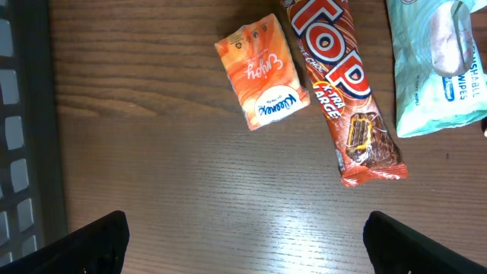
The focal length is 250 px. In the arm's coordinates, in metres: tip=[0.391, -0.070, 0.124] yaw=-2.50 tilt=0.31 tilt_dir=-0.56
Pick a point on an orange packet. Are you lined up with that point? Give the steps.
Orange packet: at (253, 50)
Spot straight below the gripper: (261, 150)
Error right in the picture ≈ -0.006 m
Error up in the picture ≈ 0.083 m
Picture right, in the arm's axes = (cos(yaw), sin(yaw)) = (cos(-2.50), sin(-2.50)) = (-0.801, -0.598)
Picture up, in the arm's axes = (-sin(yaw), cos(yaw)) = (0.598, -0.801)
Move = error right × picture right + error up × picture up = -0.006 × (-0.801, -0.598) + 0.083 × (0.598, -0.801) = (0.054, -0.063) m
New position = tip + move = (0.391, -0.070) + (0.054, -0.063) = (0.445, -0.133) m
Length of the move = √(0.054² + (-0.063)²) = 0.083 m
Lined up (within 0.02 m)? 0.083 ≥ 0.02, so no
